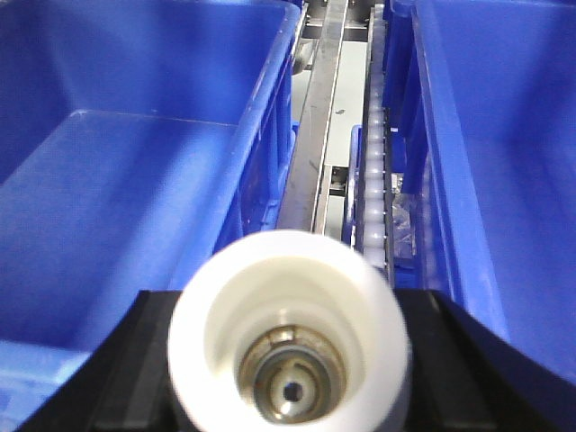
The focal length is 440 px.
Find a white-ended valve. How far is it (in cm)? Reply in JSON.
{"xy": [286, 337], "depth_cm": 10.3}
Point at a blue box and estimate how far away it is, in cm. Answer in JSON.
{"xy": [147, 139], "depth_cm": 57.9}
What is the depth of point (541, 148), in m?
0.564
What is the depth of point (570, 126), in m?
0.533
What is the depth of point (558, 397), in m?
0.067
